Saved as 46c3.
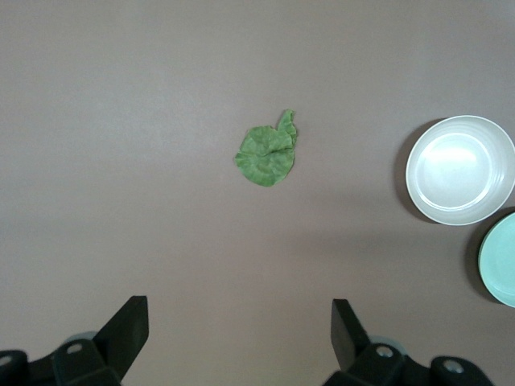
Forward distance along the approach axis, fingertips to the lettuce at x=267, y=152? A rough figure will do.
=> ~422 millimetres
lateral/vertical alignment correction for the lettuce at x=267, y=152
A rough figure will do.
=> right 23 millimetres and up 107 millimetres
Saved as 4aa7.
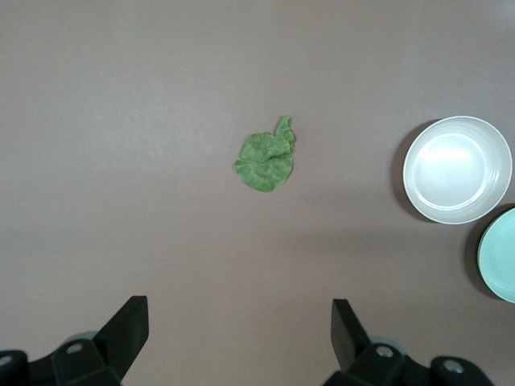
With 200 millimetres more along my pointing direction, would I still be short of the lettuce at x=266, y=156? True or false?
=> true
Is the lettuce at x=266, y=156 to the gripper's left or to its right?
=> right
